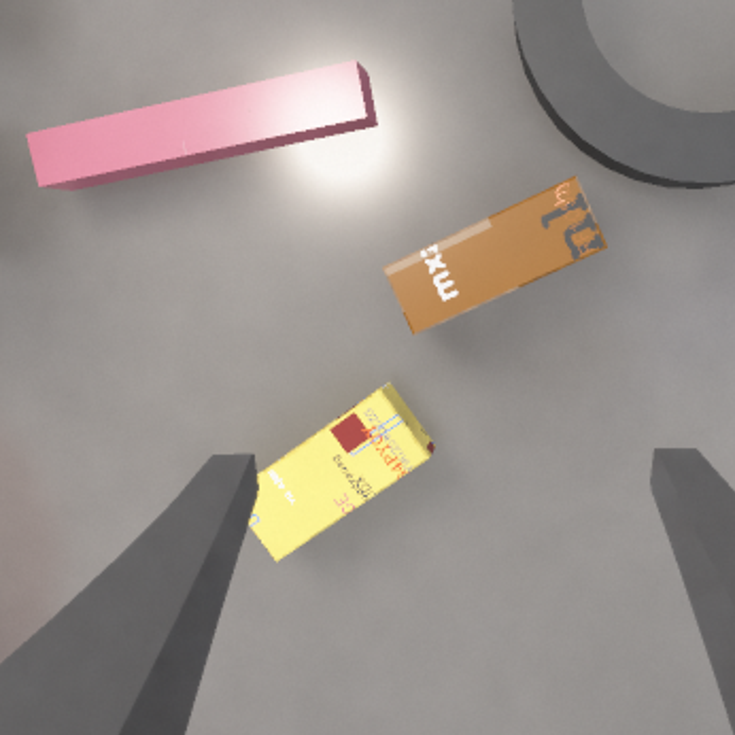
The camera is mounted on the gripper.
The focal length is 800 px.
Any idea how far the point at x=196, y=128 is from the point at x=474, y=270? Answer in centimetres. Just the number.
10
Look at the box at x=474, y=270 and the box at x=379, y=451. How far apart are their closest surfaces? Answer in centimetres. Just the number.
2
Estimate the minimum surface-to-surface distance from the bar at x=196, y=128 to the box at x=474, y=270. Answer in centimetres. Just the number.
4
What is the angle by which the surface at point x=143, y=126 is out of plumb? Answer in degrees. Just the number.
90
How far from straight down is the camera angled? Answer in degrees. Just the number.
15
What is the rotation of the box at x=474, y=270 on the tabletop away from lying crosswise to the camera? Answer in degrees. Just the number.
26
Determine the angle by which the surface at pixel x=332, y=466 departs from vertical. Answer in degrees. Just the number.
90
